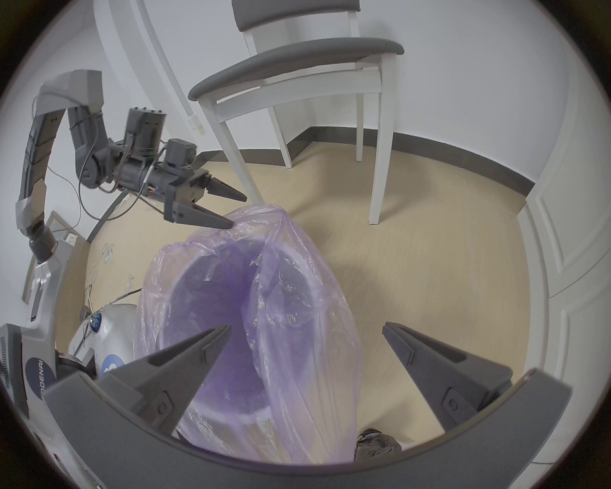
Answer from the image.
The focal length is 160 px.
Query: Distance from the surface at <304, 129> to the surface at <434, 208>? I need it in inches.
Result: 28.4 inches
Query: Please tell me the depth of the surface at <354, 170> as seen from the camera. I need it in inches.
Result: 25.2 inches
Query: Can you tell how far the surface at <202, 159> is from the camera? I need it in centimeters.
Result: 103.7 centimeters
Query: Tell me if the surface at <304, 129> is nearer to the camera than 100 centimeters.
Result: Yes
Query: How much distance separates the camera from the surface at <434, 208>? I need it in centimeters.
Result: 46.0 centimeters
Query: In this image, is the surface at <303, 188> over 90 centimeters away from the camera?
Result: No
